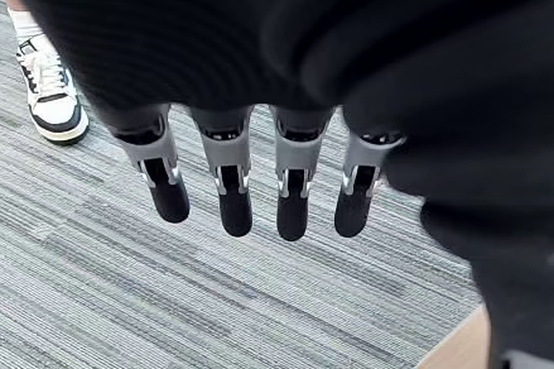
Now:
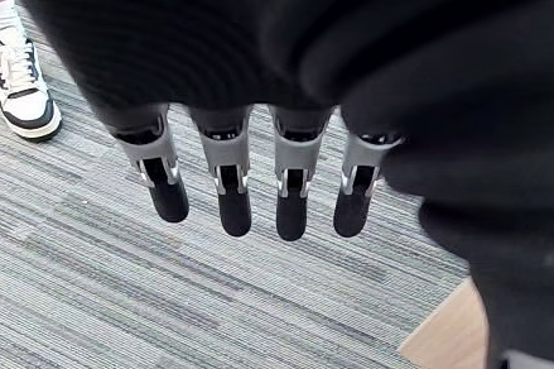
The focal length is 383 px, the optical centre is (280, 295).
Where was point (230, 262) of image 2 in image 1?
[245, 269]
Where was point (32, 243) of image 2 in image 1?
[51, 243]
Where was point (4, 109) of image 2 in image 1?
[33, 112]
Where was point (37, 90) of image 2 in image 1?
[66, 95]
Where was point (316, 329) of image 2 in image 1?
[329, 342]
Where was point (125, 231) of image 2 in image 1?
[143, 235]
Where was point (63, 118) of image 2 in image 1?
[90, 123]
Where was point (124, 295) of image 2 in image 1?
[137, 298]
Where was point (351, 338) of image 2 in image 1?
[366, 353]
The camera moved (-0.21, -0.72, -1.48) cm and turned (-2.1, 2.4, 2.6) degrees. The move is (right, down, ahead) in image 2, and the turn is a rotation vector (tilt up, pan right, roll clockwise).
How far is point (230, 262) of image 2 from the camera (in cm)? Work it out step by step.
In image 1: (245, 269)
Lens distortion: small
With the camera's turn undone = (245, 269) rotated by (2.1, -2.4, -2.6) degrees = (227, 257)
Disparity in y = 257 - 262 = -5 px, too small to triangulate
Depth by eye ~ 66.9 cm
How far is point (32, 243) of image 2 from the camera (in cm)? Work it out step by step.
In image 1: (51, 243)
Lens distortion: small
With the camera's turn undone = (51, 243) rotated by (2.1, -2.4, -2.6) degrees = (25, 238)
Disparity in x = 25 - 32 = -7 px, too small to triangulate
Depth by eye ~ 66.5 cm
